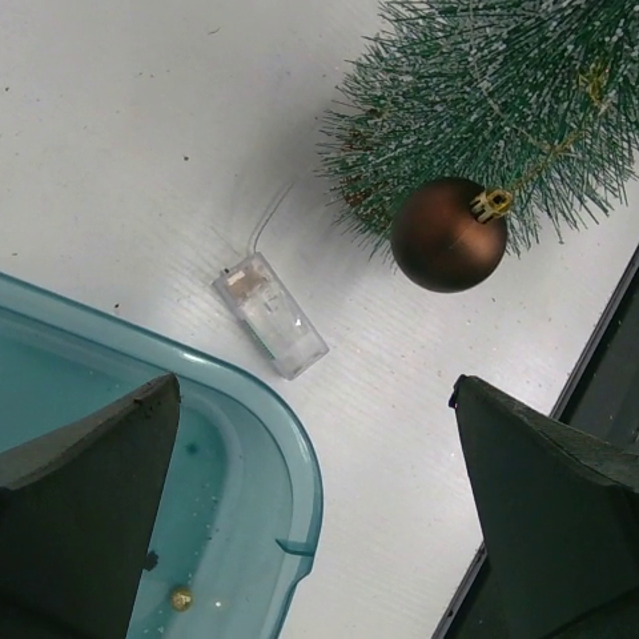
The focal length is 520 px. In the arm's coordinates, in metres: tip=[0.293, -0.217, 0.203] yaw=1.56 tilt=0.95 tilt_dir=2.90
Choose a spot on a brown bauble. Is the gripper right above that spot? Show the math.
Brown bauble: at (446, 252)
Spot straight below the gripper: (251, 368)
Error right in the image ≈ 0.062 m
Error up in the image ≈ 0.047 m
Image right, in the arm's axes = (cos(yaw), sin(yaw)) = (cos(1.56), sin(1.56)) = (0.011, 1.000)
Image up, in the arm's axes = (-sin(yaw), cos(yaw)) = (-1.000, 0.011)
Move = error right · image right + error up · image up = 0.062 · (0.011, 1.000) + 0.047 · (-1.000, 0.011) = (-0.046, 0.063) m
Goal = tip + move = (0.293, -0.217) + (-0.046, 0.063) = (0.247, -0.154) m
Length of the move = √((-0.046)² + 0.063²) = 0.078 m
Lined up (within 0.02 m)? 0.078 ≥ 0.02, so no
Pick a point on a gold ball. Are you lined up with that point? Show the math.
Gold ball: at (180, 598)
Spot straight below the gripper: (251, 368)
Error right in the image ≈ -0.028 m
Error up in the image ≈ -0.144 m
Image right, in the arm's axes = (cos(yaw), sin(yaw)) = (cos(1.56), sin(1.56)) = (0.011, 1.000)
Image up, in the arm's axes = (-sin(yaw), cos(yaw)) = (-1.000, 0.011)
Move = error right · image right + error up · image up = -0.028 · (0.011, 1.000) + (-0.144) · (-1.000, 0.011) = (0.144, -0.030) m
Goal = tip + move = (0.293, -0.217) + (0.144, -0.030) = (0.437, -0.247) m
Length of the move = √(0.144² + (-0.030)²) = 0.147 m
Lined up (within 0.02 m)? 0.147 ≥ 0.02, so no
